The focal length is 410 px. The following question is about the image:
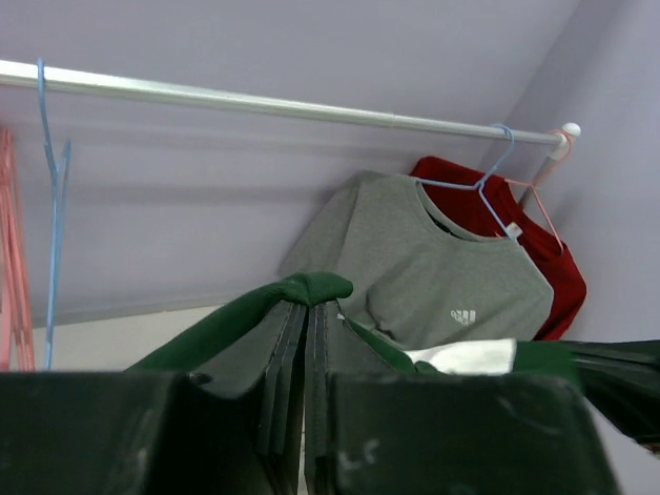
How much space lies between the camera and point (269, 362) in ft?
0.27

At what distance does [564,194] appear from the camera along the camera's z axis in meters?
0.84

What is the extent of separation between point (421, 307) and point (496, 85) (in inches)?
18.99

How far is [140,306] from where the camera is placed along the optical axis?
812mm

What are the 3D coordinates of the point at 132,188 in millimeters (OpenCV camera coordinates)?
(-315, -94, 649)

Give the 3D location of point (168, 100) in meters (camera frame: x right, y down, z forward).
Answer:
(-0.147, -0.134, 0.372)

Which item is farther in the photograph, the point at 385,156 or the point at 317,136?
the point at 385,156

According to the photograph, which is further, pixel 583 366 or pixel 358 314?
pixel 358 314

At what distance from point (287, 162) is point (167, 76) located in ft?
0.85

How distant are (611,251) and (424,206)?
1.212ft

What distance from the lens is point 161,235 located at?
73.4cm

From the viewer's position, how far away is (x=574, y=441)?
3.1cm

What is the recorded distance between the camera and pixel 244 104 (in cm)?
41.3

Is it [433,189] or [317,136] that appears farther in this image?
[433,189]

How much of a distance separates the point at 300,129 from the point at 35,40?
1.257 feet

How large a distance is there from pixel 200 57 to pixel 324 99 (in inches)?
8.42

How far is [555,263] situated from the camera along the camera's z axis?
30.47 inches

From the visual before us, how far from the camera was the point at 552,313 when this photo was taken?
2.620ft

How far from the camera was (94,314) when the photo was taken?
30.11 inches

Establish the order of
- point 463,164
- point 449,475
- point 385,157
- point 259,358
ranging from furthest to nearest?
point 463,164 → point 385,157 → point 259,358 → point 449,475

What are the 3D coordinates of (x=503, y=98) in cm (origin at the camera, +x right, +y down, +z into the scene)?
(37.5, -32.1, 89.1)

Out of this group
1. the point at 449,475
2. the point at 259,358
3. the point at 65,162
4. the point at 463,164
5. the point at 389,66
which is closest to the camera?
the point at 449,475

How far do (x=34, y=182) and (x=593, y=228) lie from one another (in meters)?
0.96
